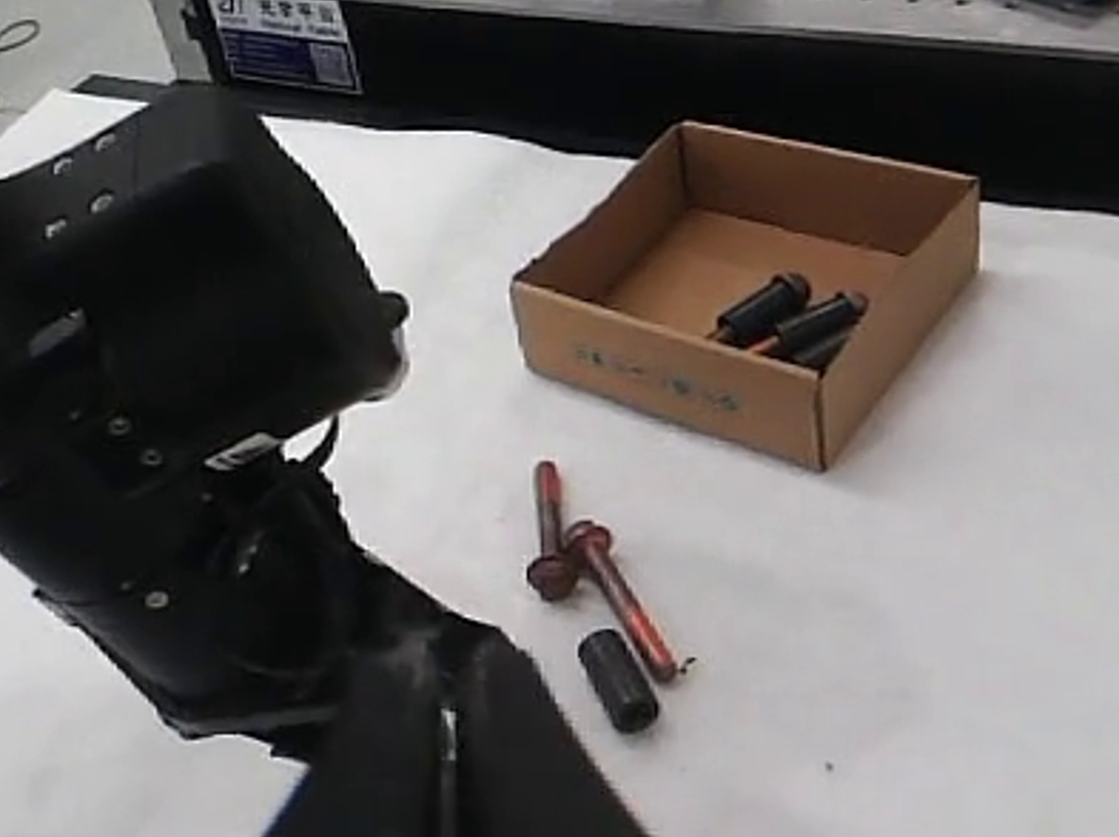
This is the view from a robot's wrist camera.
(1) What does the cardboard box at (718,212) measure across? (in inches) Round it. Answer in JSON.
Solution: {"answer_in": 6}
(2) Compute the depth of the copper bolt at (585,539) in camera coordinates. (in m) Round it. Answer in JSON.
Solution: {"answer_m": 0.54}
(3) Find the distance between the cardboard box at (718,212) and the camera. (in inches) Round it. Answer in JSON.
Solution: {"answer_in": 28}
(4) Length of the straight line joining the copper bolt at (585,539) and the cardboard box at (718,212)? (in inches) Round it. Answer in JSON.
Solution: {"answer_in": 9}
